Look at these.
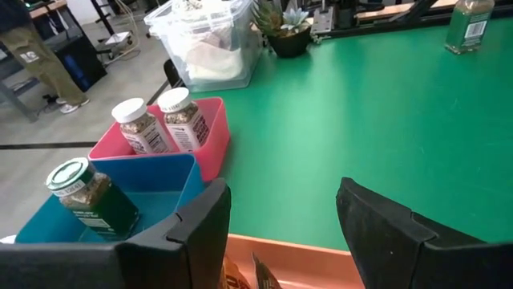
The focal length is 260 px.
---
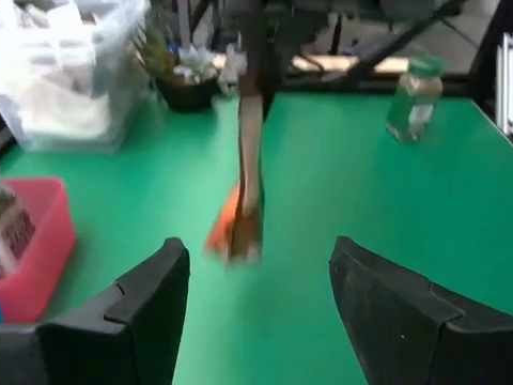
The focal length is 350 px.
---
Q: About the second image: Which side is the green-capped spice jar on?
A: right
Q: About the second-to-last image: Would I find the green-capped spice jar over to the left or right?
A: left
